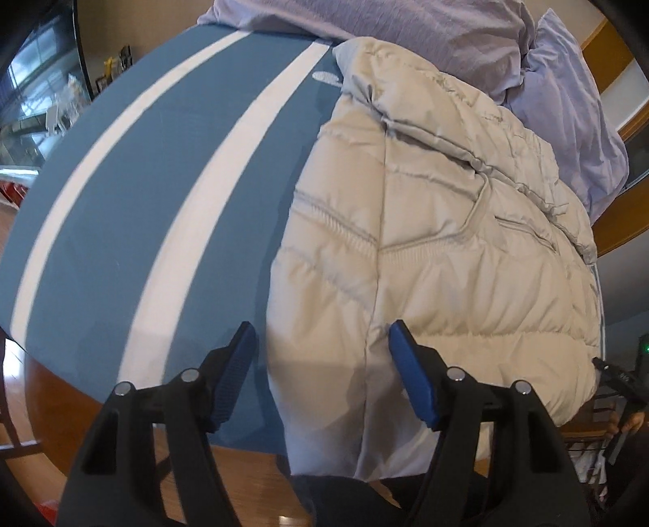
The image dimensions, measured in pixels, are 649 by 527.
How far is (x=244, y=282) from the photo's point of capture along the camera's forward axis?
0.144 m

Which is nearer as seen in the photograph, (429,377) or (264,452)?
(429,377)

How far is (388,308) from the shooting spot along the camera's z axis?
0.422ft

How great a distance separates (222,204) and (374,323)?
12.3cm

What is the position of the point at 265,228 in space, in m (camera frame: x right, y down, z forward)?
(-0.038, -0.024, 0.159)

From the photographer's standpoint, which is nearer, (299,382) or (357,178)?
(299,382)

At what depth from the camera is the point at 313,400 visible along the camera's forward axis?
0.105 m

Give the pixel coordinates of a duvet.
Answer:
[405,24]

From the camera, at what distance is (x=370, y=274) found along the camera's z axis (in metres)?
0.133

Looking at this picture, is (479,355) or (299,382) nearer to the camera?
(299,382)

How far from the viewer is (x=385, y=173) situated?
0.538ft

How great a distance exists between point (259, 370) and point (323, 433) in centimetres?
5.1

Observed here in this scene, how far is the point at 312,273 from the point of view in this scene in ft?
0.429

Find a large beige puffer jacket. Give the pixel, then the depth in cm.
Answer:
(438, 251), 14.8 cm

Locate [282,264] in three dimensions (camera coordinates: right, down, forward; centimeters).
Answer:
(-2.2, 0.0, 13.4)

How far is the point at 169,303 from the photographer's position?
127 mm

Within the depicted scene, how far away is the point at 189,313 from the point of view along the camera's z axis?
0.128 metres

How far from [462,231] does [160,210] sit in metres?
0.211

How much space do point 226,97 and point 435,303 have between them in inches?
9.95
